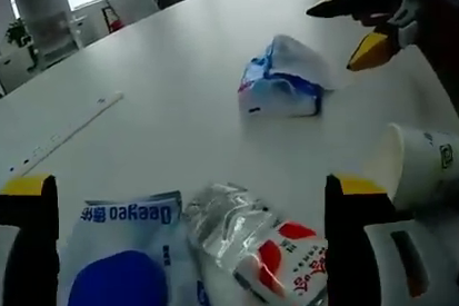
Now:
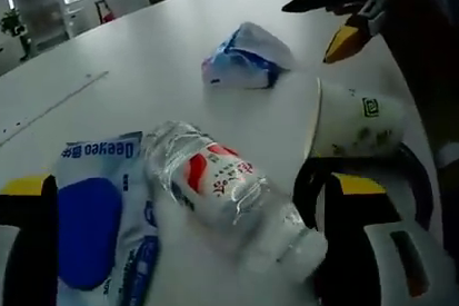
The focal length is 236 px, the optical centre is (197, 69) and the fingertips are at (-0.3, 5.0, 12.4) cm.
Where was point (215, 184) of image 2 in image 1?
[295, 281]
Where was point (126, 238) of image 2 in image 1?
out of view
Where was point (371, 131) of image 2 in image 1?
[445, 181]
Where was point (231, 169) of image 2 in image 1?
[312, 259]
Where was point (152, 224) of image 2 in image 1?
out of view
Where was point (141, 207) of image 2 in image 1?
[192, 288]
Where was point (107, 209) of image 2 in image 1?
[149, 292]
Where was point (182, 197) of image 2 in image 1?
[251, 290]
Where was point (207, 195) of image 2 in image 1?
[286, 294]
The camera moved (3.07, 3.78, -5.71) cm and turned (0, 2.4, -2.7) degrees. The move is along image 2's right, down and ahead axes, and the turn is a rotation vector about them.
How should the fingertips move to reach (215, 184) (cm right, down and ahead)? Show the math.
Same point in image 1: (295, 281)
Lens distortion: too large to triangulate
Estimated depth ≈ 13.4 cm
Right of the camera ≈ 1.1 cm
Down from the camera ≈ 7.1 cm
Offset = (right, down, depth) - fingertips = (1.1, 7.1, 13.4) - (-0.3, 5.0, 12.4) = (1.4, 2.1, 1.0) cm
Would closing now pinch that exact spot? no
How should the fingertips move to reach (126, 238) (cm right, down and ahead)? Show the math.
Same point in image 1: out of view, so can't triangulate
Estimated depth ≈ 14.3 cm
Right of the camera ≈ -5.6 cm
Down from the camera ≈ 13.2 cm
Offset = (right, down, depth) - fingertips = (-5.6, 13.2, 14.3) - (-0.3, 5.0, 12.4) = (-5.3, 8.2, 1.9) cm
Would closing now pinch that exact spot? no
